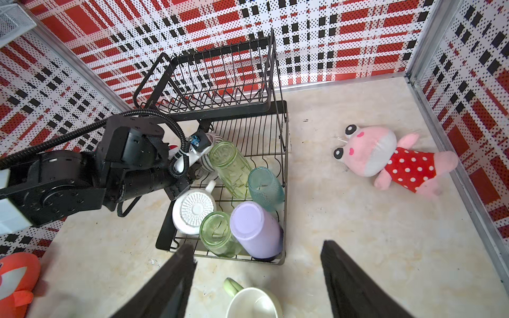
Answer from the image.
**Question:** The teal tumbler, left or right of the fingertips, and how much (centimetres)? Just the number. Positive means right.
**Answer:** 1.4

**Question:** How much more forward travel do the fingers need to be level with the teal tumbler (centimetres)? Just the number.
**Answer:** 22.9

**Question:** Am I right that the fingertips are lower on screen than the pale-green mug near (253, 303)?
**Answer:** no

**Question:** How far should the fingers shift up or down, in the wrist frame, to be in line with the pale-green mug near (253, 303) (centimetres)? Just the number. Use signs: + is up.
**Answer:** -29.0

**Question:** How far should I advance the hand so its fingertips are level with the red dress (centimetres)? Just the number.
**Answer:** 25.2

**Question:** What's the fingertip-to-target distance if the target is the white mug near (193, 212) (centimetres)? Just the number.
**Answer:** 32.9

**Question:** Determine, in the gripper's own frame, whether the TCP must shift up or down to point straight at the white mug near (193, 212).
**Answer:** down

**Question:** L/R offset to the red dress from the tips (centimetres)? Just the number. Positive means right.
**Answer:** 31.2

